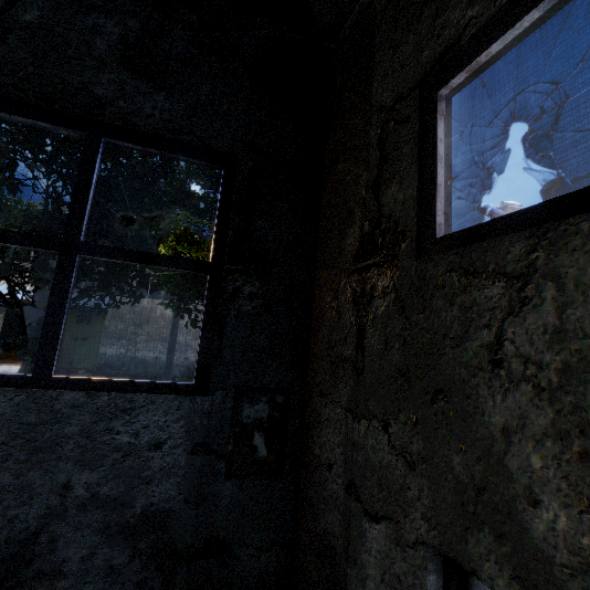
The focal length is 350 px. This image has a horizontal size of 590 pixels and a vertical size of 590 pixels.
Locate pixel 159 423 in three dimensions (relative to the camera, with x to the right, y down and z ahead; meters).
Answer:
(-1.22, 1.14, 3.22)

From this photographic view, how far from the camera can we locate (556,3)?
5.63 feet

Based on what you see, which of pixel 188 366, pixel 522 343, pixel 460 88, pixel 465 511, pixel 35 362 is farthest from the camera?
pixel 188 366

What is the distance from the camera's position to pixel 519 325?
162 cm

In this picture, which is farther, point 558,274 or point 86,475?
point 86,475

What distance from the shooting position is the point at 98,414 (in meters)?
3.06

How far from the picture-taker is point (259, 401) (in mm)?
3534

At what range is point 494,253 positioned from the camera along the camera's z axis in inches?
70.2

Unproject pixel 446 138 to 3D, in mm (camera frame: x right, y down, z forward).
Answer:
(1030, -1068, 2365)

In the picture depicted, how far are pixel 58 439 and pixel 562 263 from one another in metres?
3.63

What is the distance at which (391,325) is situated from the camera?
2.51 meters

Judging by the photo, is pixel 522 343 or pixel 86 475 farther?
pixel 86 475

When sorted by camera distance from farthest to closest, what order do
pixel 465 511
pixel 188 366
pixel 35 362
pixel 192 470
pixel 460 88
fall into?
pixel 188 366 > pixel 192 470 > pixel 35 362 > pixel 460 88 > pixel 465 511

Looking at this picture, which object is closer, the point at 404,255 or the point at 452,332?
the point at 452,332

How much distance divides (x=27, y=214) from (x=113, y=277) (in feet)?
15.0

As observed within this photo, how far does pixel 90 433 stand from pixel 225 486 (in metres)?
1.29

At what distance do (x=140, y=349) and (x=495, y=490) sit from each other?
82.2 feet

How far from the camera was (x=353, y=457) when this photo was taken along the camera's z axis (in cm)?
278

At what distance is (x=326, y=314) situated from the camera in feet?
11.6

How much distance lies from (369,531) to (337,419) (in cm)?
81

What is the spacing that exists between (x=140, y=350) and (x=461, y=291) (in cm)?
2494

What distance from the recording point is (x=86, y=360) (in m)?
22.7

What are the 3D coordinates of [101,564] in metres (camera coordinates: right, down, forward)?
(-1.58, 2.17, 2.98)
